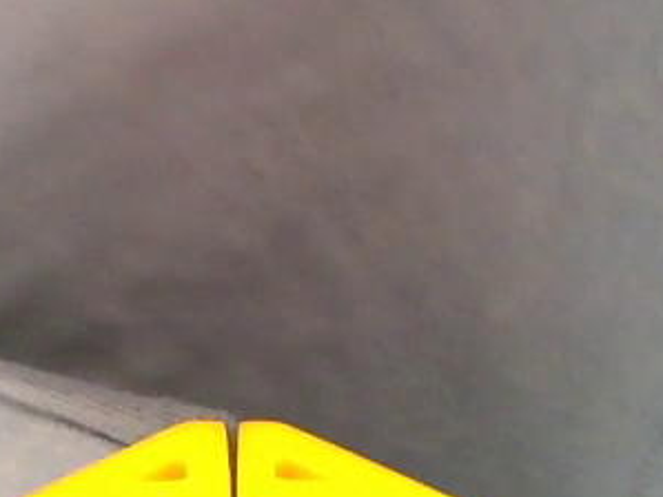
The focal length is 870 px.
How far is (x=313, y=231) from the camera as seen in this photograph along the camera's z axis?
0.640 feet

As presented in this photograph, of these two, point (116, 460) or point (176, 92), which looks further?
point (176, 92)

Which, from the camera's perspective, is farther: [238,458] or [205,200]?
[205,200]

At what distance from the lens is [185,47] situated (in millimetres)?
190

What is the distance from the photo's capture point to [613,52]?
0.617 ft

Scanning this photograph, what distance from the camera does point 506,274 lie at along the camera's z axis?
0.632 ft

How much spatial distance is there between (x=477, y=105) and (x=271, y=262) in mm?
57

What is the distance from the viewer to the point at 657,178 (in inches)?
7.54

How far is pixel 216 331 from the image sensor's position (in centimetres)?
20.3

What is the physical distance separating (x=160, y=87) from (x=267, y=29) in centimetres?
2.8

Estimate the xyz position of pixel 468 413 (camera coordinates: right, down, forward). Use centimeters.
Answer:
(2.9, 3.5, 19.9)

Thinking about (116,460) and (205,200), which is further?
(205,200)

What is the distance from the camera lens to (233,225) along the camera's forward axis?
0.646 ft

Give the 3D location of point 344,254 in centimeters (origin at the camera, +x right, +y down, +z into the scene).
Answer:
(0.2, 0.1, 19.5)

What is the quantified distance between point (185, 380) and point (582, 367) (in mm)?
88

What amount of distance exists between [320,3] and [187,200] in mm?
53

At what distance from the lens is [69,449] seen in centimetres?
20.4

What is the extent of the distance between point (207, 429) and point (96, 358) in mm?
130

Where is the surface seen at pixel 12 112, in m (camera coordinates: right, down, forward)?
(-0.076, -0.032, 0.199)

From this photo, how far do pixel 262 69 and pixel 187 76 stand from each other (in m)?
0.017

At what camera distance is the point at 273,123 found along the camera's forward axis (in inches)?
7.54
